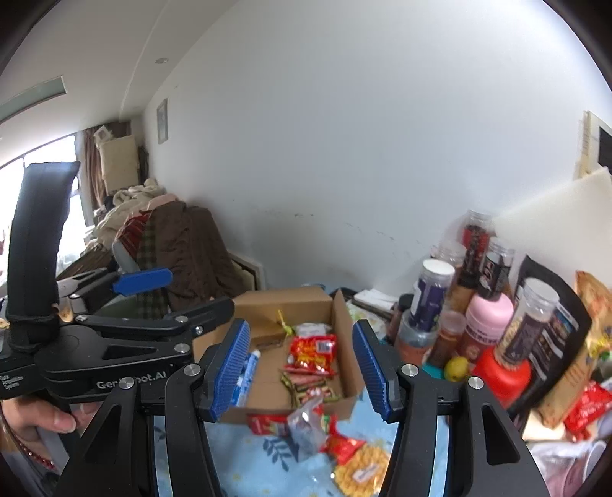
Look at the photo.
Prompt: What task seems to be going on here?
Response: Someone seems to be using a hand-held gripper to move snack packets into or out of a cardboard box.

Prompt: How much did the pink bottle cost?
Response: I can't tell what the pink bottle cost from a photo.

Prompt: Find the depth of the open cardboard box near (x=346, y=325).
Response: Approx. 38.5 cm.

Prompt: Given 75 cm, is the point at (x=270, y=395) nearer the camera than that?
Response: Yep.

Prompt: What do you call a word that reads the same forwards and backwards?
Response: A word that reads the same in both directions is called a palindrome.

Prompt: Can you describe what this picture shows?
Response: A black gripper with blue finger pads is held over a table with a light blue cloth, where there are snack packets, an open cardboard box and a cluster of bottles and jars, with a pile of clothes and a bright window in the background.

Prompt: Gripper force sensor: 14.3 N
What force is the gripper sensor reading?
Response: 14.3 N

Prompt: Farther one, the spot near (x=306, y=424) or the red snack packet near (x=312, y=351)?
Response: The red snack packet.

